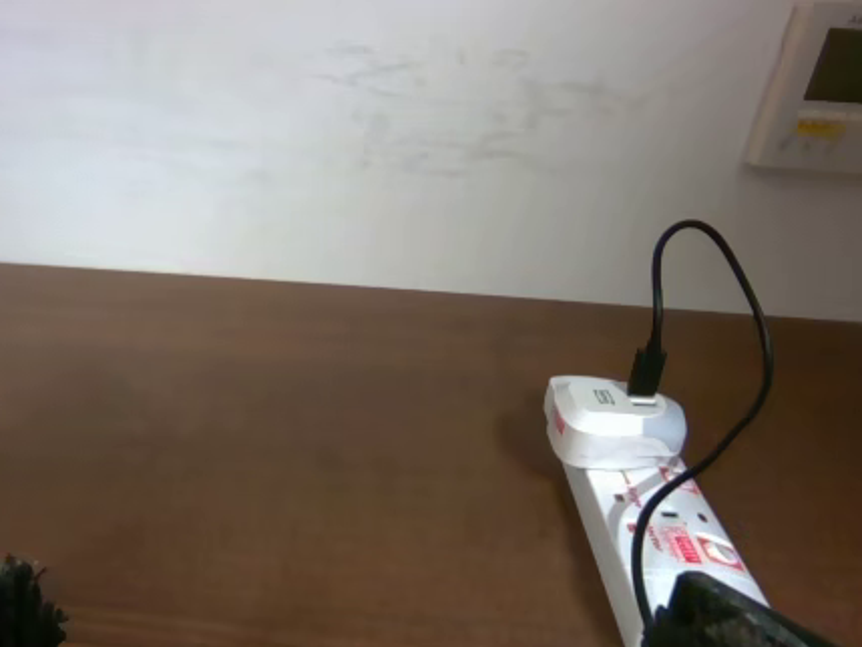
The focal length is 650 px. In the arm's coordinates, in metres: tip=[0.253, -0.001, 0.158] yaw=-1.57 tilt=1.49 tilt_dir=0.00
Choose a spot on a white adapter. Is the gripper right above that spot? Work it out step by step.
White adapter: at (589, 408)
Spot straight below the gripper: below the image
Offset right in the image ≈ 0.130 m
Offset up in the image ≈ 0.232 m
Image right, in the arm's axes = (cos(yaw), sin(yaw)) = (cos(-1.57), sin(-1.57)) = (0.001, -1.000)
Image up, in the arm's axes = (-sin(yaw), cos(yaw)) = (1.000, 0.001)
Move = offset right × image right + offset up × image up = 0.130 × (0.001, -1.000) + 0.232 × (1.000, 0.001) = (0.232, -0.130) m
Target = tip + move = (0.253, -0.001) + (0.232, -0.130) = (0.485, -0.131) m
Distance to move = √(0.232² + (-0.130)²) = 0.266 m
Lined up (within 0.02 m)? 0.266 ≥ 0.02, so no
